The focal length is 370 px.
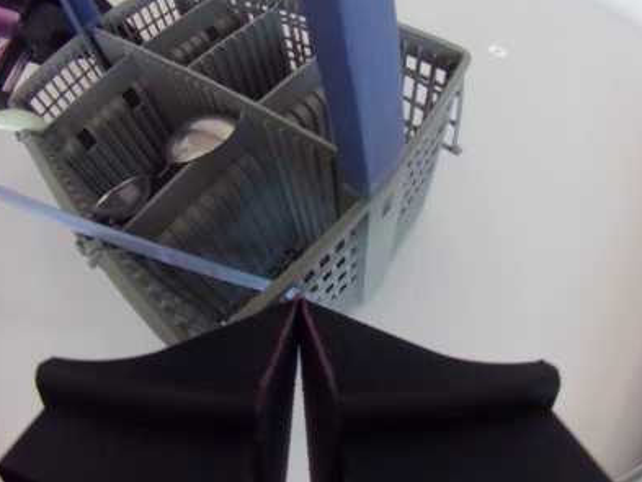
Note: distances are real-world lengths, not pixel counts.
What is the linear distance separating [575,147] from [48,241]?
44.2 centimetres

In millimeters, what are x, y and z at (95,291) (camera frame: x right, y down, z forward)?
(-159, 39, 229)

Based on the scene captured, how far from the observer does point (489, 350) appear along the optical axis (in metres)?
0.190

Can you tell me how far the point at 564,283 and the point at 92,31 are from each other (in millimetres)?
353

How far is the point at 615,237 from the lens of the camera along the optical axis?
20.6cm

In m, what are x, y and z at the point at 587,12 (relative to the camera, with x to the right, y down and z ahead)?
(0.363, -0.292, 0.328)

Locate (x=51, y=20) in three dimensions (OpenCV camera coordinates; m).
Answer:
(-0.181, -0.145, 0.167)

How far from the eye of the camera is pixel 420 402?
4.2 centimetres

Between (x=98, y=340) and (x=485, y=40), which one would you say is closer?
(x=98, y=340)

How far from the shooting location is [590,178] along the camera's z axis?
22.8 cm

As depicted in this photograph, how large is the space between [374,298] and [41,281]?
25.5 centimetres

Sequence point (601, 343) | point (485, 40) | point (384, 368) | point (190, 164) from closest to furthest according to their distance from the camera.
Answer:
point (384, 368) < point (190, 164) < point (601, 343) < point (485, 40)

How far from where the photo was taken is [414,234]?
0.739ft

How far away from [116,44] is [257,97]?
9.7 cm

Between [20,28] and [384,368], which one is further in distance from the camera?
[20,28]

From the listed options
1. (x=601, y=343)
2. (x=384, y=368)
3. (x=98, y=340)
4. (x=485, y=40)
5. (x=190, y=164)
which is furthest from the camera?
(x=485, y=40)

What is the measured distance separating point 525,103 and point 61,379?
0.334m

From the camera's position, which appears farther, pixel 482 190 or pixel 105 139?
pixel 482 190

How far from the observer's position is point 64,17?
0.562 ft

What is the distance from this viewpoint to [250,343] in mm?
73

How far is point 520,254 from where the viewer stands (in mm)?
212

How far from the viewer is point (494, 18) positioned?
321 millimetres

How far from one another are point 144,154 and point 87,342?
135mm
